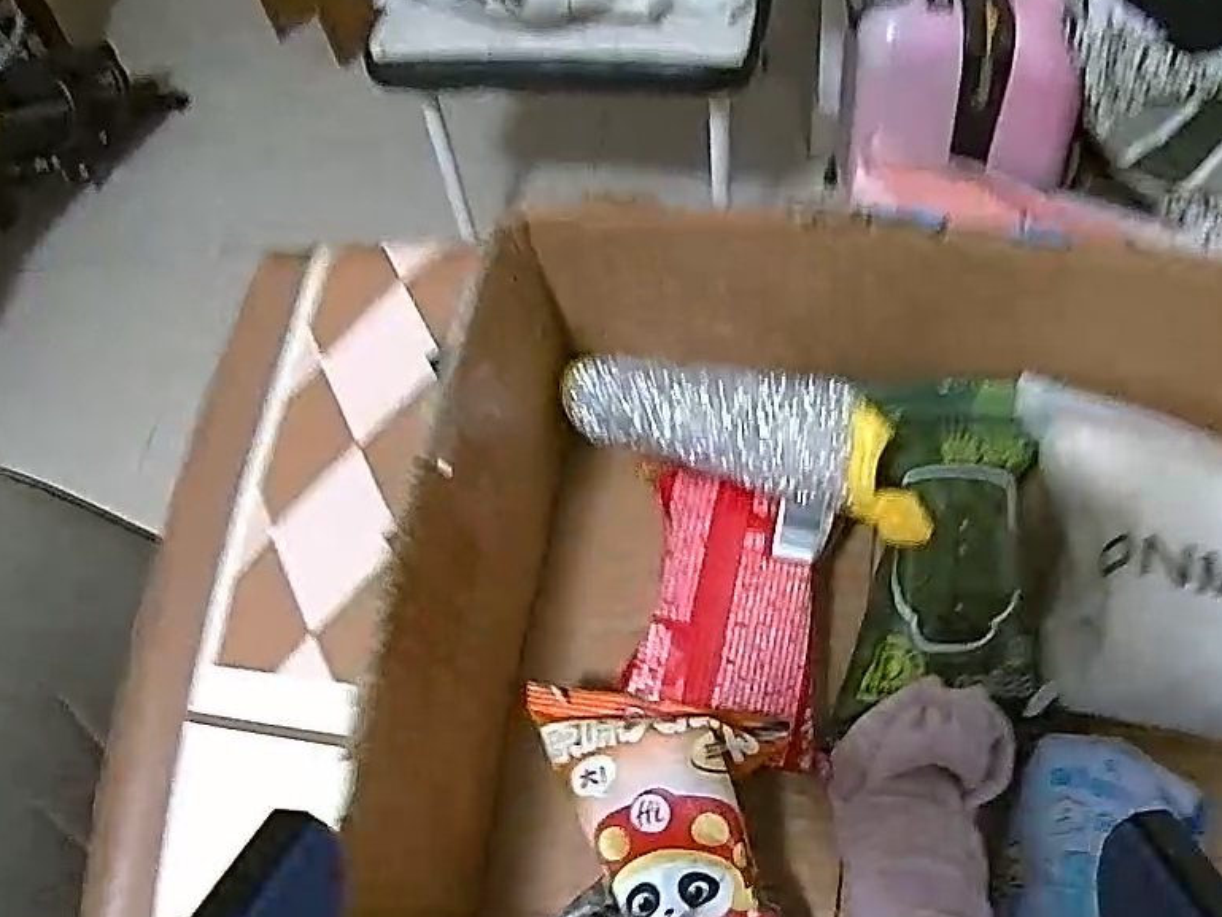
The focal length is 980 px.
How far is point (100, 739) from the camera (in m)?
0.374
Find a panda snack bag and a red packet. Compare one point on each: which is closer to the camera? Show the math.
Panda snack bag: at (666, 839), depth ≈ 25.8 cm
Red packet: at (731, 606), depth ≈ 29.5 cm
Depths: 25.8 < 29.5
Closer to the camera: panda snack bag
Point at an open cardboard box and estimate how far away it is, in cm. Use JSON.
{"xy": [458, 477], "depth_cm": 26.6}
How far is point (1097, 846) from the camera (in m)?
0.257
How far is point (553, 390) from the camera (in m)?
0.330
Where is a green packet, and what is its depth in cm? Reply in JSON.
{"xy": [947, 553], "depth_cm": 29.5}
